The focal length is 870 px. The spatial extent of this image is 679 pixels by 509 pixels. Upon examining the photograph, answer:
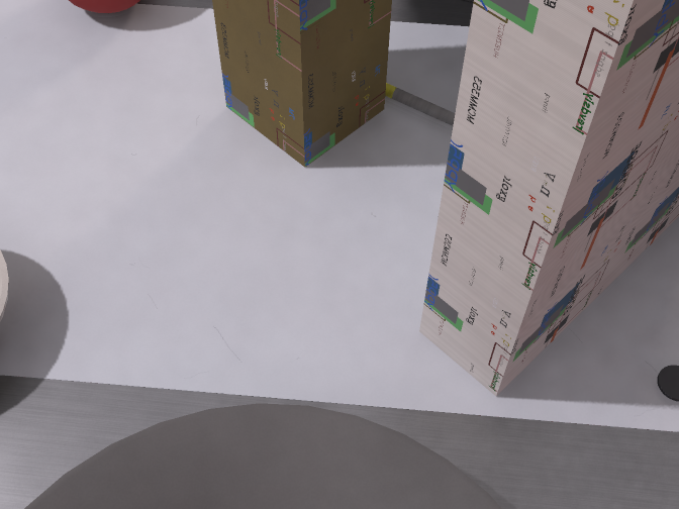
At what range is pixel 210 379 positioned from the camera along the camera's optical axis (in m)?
0.428

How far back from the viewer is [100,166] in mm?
509

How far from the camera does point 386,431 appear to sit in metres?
0.386

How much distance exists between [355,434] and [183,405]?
8.9 cm

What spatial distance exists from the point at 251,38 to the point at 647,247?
0.246m

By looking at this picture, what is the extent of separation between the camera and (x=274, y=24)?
0.441 meters

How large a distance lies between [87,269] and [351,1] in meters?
0.199

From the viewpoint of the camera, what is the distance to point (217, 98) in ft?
1.781

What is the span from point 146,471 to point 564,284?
0.662 feet

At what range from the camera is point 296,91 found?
464mm

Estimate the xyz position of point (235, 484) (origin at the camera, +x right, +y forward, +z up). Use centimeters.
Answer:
(-4.6, 38.5, -10.2)

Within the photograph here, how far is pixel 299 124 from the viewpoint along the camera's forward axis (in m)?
0.483

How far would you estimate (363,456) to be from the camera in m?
0.385

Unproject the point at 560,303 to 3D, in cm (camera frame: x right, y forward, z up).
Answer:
(10.2, 40.0, -2.3)

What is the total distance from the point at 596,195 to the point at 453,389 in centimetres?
13.9

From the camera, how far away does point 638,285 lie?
0.463m

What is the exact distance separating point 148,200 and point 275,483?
0.622 ft

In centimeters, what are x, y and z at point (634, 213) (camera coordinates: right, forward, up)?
(13.6, 39.7, 1.9)
